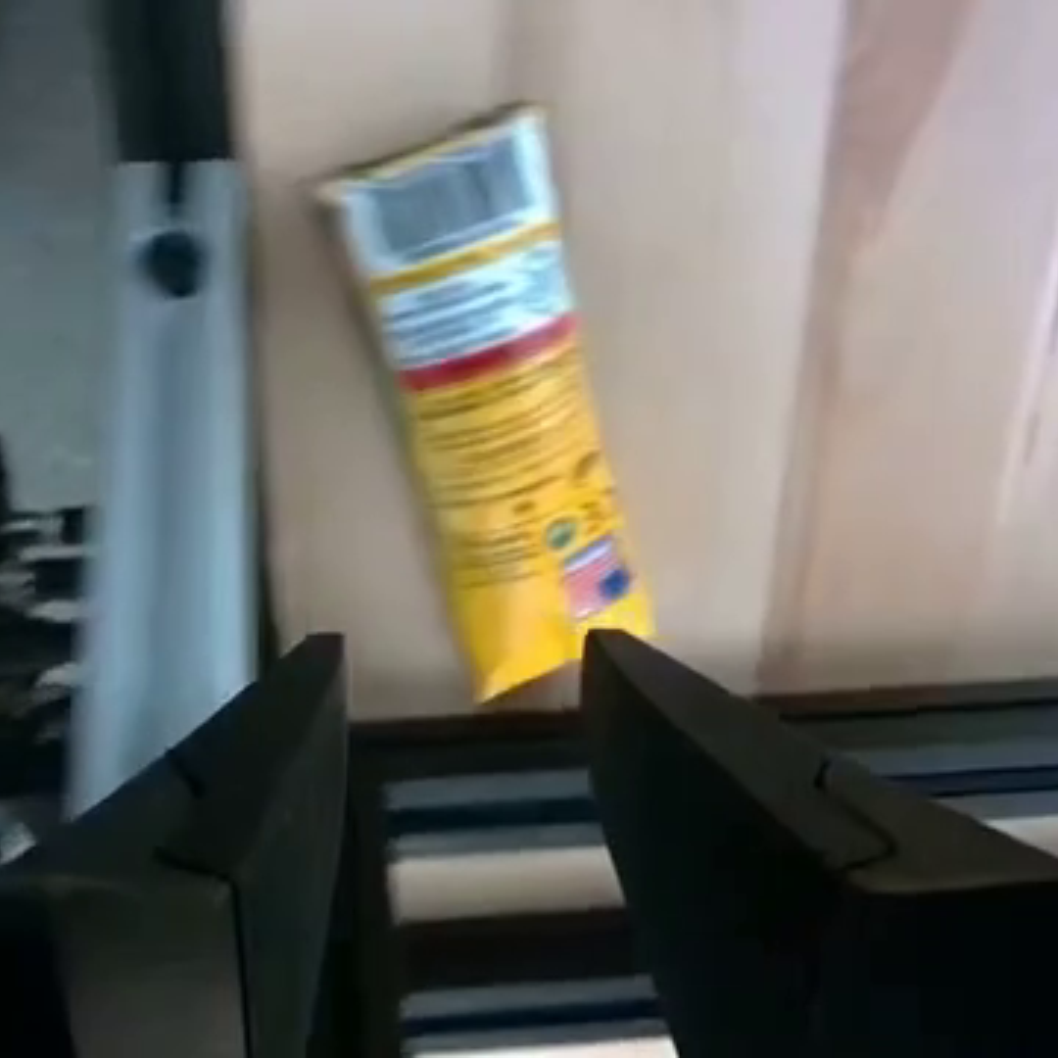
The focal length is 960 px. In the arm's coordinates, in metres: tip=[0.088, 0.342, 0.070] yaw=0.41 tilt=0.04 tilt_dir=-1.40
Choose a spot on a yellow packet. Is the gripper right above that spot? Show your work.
Yellow packet: at (471, 398)
Spot straight below the gripper: (465, 496)
Gap right in the image ≈ 0.000 m
Gap up in the image ≈ 0.017 m
Image right, in the arm's axes = (cos(yaw), sin(yaw)) = (cos(0.41), sin(0.41)) = (0.917, 0.399)
Image up, in the arm's axes = (-sin(yaw), cos(yaw)) = (-0.399, 0.917)
Move = gap right * image right + gap up * image up = 0.000 * (0.917, 0.399) + 0.017 * (-0.399, 0.917) = (-0.007, 0.016) m
Goal = tip + move = (0.088, 0.342) + (-0.007, 0.016) = (0.081, 0.358) m
Distance to move = sqrt((-0.007)^2 + 0.016^2) = 0.017 m
Lined up (within 0.02 m)? 0.017 < 0.02, so yes
